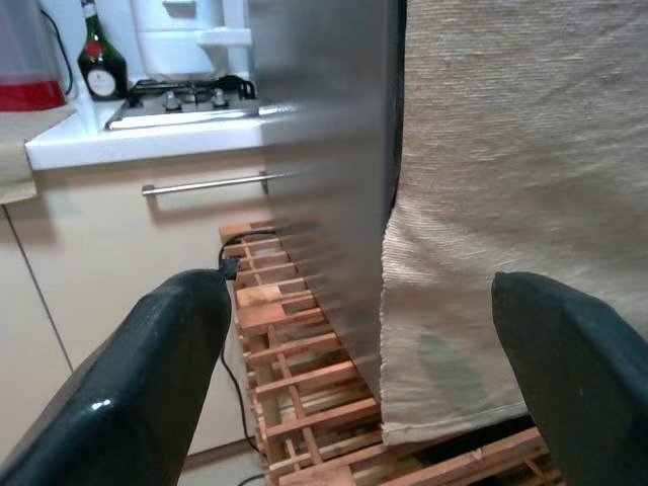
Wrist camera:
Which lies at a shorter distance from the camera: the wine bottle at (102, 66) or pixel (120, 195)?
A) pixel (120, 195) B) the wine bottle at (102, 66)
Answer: A
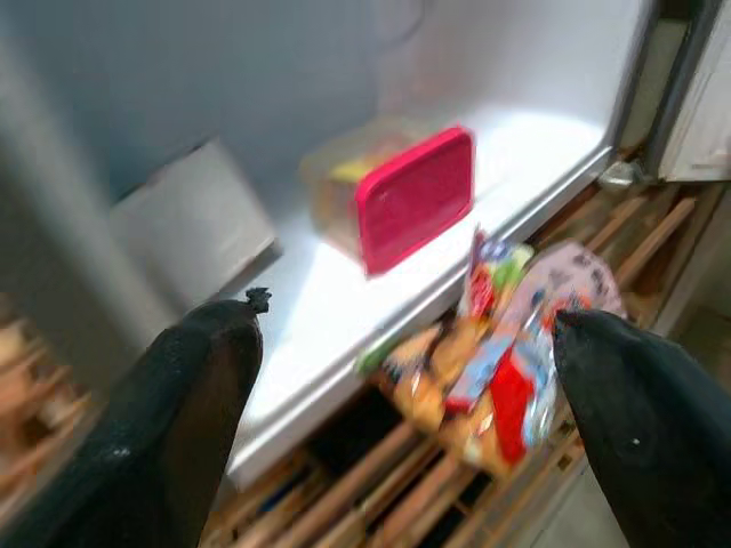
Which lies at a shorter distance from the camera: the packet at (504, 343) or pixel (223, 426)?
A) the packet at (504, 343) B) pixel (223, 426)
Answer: B
